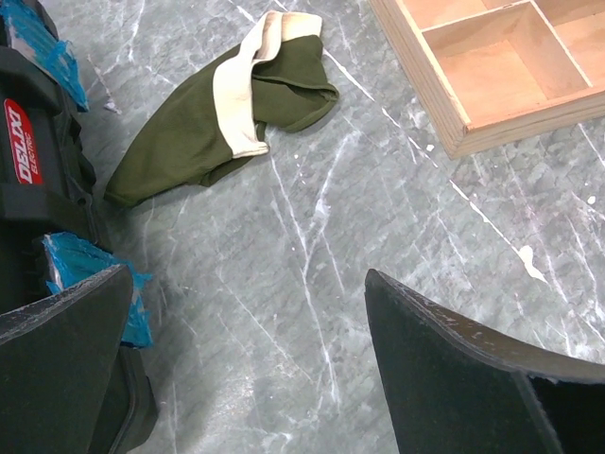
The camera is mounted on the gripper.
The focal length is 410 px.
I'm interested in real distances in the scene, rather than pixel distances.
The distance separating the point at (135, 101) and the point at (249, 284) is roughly 247 mm.
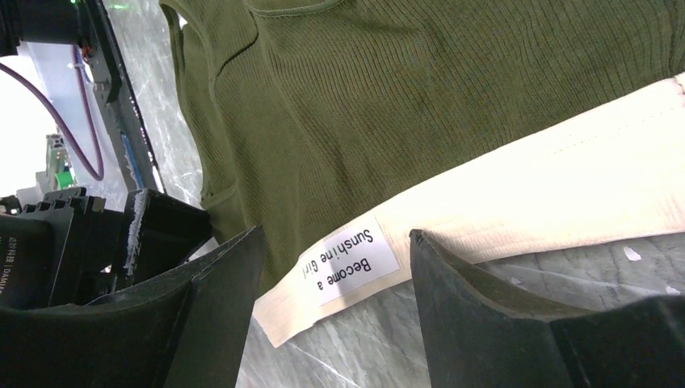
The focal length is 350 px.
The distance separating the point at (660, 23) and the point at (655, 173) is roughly 38 mm.
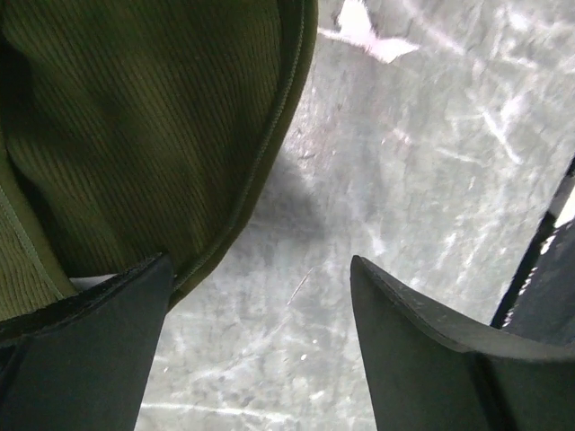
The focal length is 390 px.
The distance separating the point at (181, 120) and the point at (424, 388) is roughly 100 mm.
